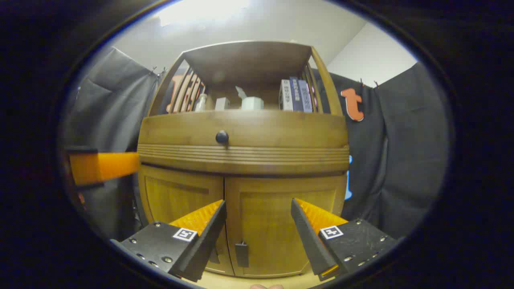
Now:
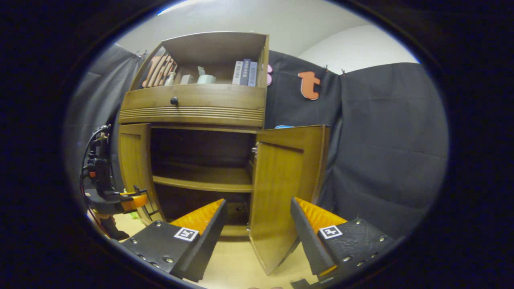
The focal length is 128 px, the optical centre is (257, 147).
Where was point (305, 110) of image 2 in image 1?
[355, 134]
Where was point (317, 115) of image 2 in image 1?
[367, 137]
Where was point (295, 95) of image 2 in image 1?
hidden
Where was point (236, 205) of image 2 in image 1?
hidden
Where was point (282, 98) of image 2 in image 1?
hidden
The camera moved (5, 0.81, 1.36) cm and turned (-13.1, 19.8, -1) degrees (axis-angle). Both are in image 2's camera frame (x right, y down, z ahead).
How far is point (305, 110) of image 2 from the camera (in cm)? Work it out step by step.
In image 1: (355, 134)
Lens distortion: too large to triangulate
Depth by eye ≈ 72.8 cm
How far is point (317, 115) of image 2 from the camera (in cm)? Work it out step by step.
In image 1: (367, 137)
Lens distortion: too large to triangulate
Depth by eye ≈ 72.7 cm
